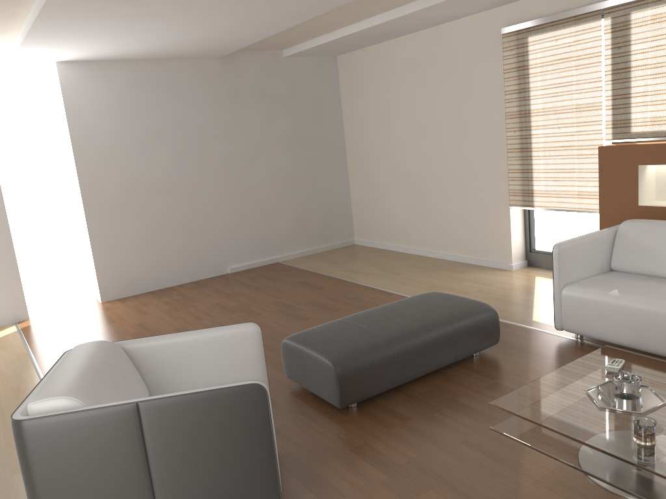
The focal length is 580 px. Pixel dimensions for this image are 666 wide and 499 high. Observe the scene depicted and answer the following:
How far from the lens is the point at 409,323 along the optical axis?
351cm

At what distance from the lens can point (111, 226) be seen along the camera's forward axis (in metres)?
6.20

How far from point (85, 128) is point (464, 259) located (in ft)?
13.9

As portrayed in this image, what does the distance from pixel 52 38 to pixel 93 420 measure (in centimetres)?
378

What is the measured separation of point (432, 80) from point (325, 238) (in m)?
2.55

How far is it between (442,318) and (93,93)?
4.45 m

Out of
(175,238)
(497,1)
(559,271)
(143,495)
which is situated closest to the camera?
(143,495)

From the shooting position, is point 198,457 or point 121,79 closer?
point 198,457

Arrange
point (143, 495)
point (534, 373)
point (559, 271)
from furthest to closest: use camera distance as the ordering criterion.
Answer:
point (559, 271), point (534, 373), point (143, 495)

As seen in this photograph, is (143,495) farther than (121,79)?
No

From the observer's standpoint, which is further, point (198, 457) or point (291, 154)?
point (291, 154)

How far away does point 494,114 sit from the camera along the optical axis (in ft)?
18.4

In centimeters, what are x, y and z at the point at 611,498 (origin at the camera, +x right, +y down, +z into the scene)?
(110, 99, 228)

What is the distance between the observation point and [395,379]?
329cm

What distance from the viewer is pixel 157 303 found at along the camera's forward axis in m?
5.95

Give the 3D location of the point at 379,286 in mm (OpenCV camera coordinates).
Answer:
(460, 370, 5700)

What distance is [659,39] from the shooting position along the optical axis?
4214mm

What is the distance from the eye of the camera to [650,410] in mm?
2323

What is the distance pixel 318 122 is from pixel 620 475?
20.0 feet

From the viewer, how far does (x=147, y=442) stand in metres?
2.09

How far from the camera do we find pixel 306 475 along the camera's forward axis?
2.65 m

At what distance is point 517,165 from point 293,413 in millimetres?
3434

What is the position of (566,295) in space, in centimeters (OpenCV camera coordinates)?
(154, 31, 380)
